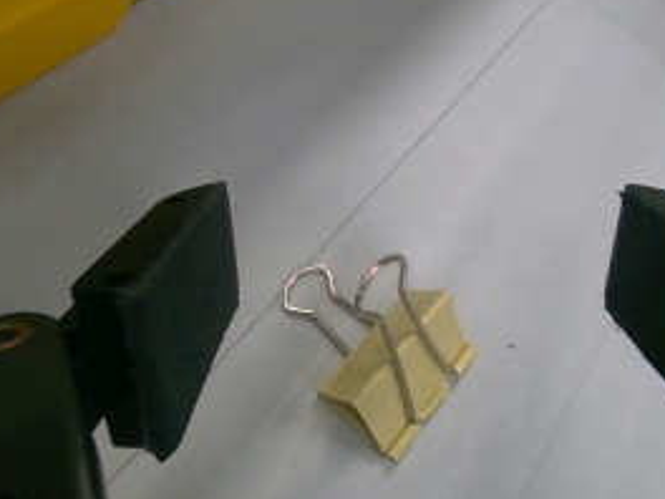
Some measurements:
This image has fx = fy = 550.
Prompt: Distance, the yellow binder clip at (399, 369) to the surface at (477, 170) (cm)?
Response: 8.8

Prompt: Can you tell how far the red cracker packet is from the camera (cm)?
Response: not in view

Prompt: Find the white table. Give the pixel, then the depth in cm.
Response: (608, 117), 22.2 cm

